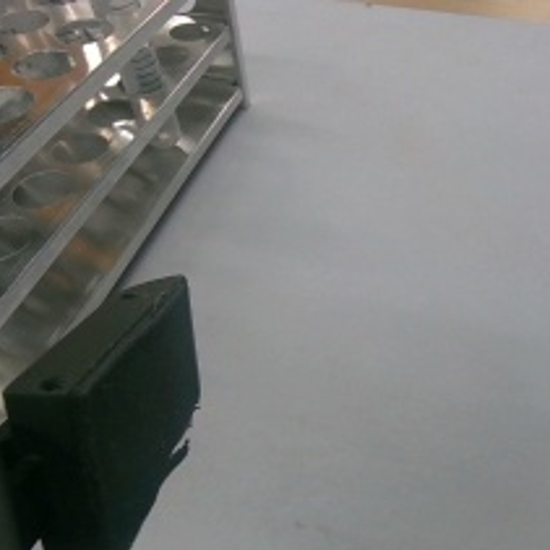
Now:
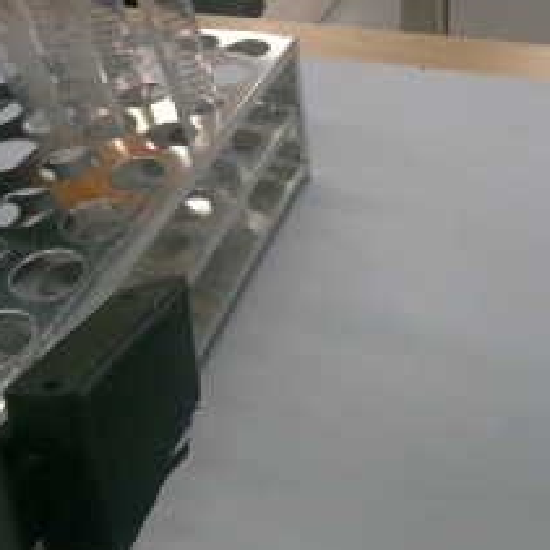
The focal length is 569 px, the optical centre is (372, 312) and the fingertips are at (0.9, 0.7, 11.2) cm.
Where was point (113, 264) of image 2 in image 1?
[13, 144]
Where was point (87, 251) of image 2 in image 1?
out of view
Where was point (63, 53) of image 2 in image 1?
out of view
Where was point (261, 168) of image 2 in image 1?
[190, 81]
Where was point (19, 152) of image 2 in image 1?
out of view
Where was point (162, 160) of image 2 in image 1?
[74, 53]
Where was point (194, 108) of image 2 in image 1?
[111, 8]
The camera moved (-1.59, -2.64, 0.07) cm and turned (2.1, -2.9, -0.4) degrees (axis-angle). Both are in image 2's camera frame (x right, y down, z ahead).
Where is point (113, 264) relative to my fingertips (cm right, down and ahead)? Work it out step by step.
Match in image 1: (13, 144)
Lens distortion: small
Without the rotation = (13, 144) rotated by (-2.1, 2.9, 0.4) degrees = (56, 169)
Disparity in y = 169 - 264 = -95 px
Pixels from centre = 169 - 312 = -143 px
Depth = (focal length * move down - pixels from centre * move ahead) / disparity = (569 * (-2.64) - (-143) * 0.07) / (-95) = (-1502.16 - (-10.01)) / (-95) = -1492.15 / (-95) = 15.7 cm
Right of the camera = (x - centre x) * depth / focal length = (113 - 372) * 15.7 / 569 = -7.1 cm
Down from the camera = (y - centre y) * depth / focal length = (264 - 312) * 15.7 / 569 = -1.3 cm
Offset = (right, down, depth) - fingertips = (-7.1, -1.3, 15.7) - (0.9, 0.7, 11.2) = (-8.0, -2.0, 4.5) cm
If I closed now, would that point be between the fingertips? no
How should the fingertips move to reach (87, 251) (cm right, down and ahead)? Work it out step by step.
Match in image 1: out of view, so can't triangulate
Estimated depth ≈ 15.7 cm
Right of the camera = (x - centre x) * depth / focal length = (87 - 372) * 15.7 / 569 = -7.9 cm
Down from the camera = (y - centre y) * depth / focal length = (251 - 312) * 15.7 / 569 = -1.7 cm
Offset = (right, down, depth) - fingertips = (-7.9, -1.7, 15.7) - (0.9, 0.7, 11.2) = (-8.8, -2.4, 4.5) cm
If I closed now, would that point be between the fingertips? no
